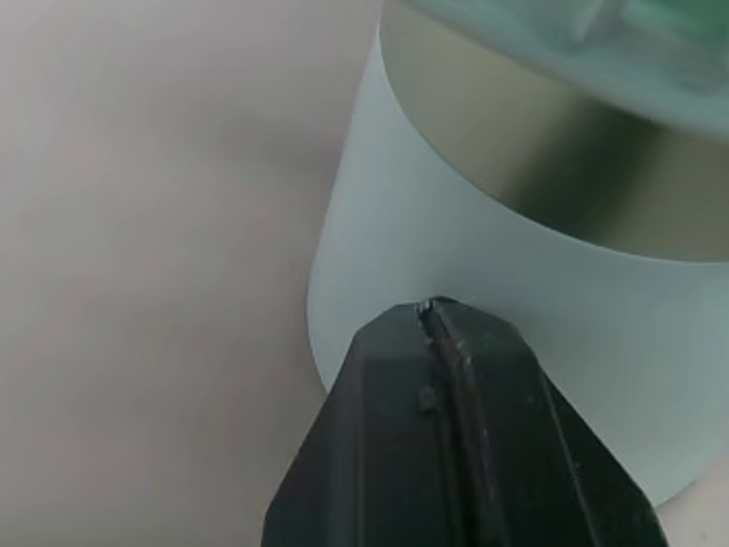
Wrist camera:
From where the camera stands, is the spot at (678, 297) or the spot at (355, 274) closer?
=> the spot at (678, 297)
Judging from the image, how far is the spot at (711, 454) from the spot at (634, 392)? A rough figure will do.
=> 3 centimeters
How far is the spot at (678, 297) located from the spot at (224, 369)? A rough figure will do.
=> 7 centimeters
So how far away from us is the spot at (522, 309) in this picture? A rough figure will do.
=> 9 centimeters
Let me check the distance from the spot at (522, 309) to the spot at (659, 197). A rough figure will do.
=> 2 centimeters
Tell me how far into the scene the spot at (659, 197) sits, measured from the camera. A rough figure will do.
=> 8 centimeters
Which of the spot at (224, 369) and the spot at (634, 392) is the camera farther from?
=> the spot at (224, 369)
